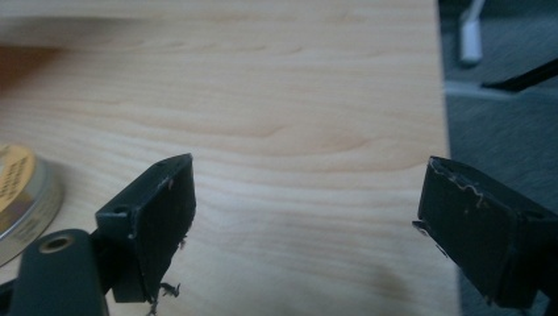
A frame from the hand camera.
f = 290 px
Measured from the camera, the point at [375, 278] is 11.4 cm away.
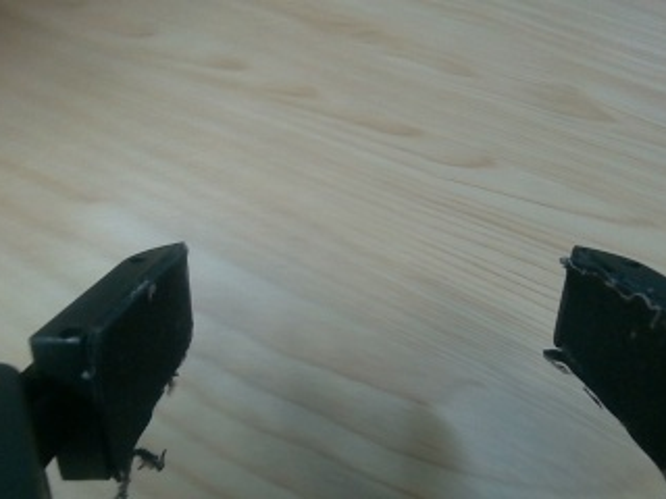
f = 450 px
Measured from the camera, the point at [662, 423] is 6.9 cm away.
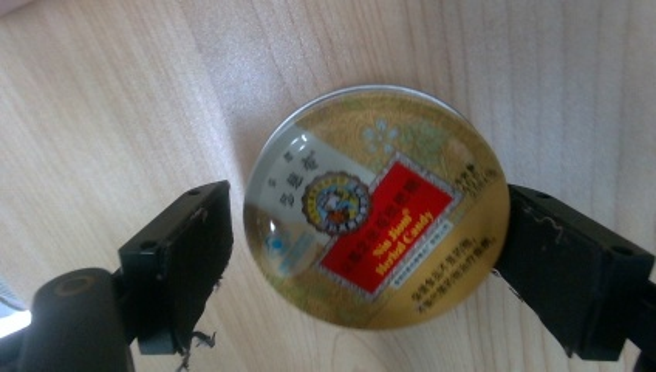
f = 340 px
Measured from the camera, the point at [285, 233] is 8.3 cm away.
